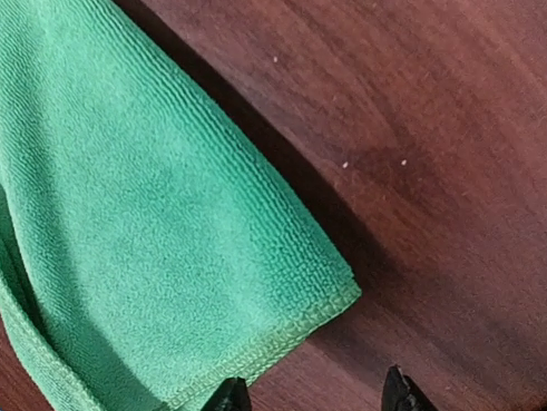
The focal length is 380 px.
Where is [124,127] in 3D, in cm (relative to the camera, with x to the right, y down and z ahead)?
(-4.8, -2.4, 11.3)

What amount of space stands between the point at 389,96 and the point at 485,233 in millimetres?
50

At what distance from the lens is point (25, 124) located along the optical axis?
0.116 meters

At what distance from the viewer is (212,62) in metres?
0.108

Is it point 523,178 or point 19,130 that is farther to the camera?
point 19,130

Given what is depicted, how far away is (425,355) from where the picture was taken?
0.113m

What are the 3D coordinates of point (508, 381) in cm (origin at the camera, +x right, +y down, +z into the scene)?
(8.4, 6.6, 10.9)

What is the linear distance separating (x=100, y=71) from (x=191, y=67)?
3.1 centimetres

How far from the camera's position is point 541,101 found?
0.292ft

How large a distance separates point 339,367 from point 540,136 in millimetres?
100

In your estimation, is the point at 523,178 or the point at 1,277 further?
the point at 1,277

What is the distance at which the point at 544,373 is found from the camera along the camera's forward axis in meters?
0.105

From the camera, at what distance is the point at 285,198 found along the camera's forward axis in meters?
0.101

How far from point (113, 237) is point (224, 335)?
5.1cm

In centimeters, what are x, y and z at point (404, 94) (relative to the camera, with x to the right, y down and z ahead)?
(3.6, -3.1, 9.8)

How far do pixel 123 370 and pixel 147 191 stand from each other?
0.235 ft

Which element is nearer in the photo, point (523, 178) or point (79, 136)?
point (523, 178)

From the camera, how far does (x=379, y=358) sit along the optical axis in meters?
0.117

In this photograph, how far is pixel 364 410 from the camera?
0.123 meters

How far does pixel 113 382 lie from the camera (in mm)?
128

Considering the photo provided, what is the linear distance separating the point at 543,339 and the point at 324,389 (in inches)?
3.18
